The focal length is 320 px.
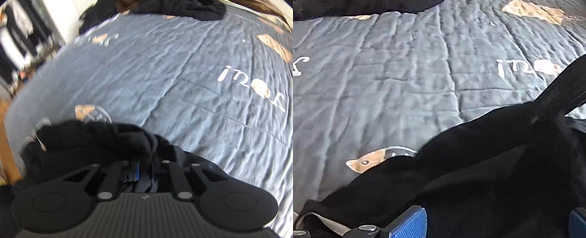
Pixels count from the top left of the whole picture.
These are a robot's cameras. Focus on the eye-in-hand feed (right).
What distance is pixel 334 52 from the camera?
641mm

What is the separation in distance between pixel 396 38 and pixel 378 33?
0.06 m

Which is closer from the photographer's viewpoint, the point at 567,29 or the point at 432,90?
the point at 432,90

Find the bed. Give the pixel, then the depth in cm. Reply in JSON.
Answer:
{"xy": [360, 91], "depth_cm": 52.0}

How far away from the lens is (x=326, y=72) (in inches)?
22.38

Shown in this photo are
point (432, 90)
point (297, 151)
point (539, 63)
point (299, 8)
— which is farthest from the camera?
point (299, 8)

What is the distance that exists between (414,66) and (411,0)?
353 mm

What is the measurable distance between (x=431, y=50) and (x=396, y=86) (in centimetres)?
15.5

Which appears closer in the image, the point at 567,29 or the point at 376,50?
the point at 376,50

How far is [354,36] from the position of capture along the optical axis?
71.0 cm

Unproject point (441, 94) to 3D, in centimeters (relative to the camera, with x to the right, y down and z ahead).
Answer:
(0.2, -3.9, 52.5)

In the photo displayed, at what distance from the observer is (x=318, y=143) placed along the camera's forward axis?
0.41m

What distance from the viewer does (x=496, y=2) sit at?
101.0 centimetres

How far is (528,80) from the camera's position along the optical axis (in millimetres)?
582

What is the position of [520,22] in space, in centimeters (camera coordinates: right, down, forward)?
(21.9, -27.2, 85.6)

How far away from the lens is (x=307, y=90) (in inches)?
20.39

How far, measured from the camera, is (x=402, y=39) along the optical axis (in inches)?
27.42

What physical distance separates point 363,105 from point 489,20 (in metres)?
0.51
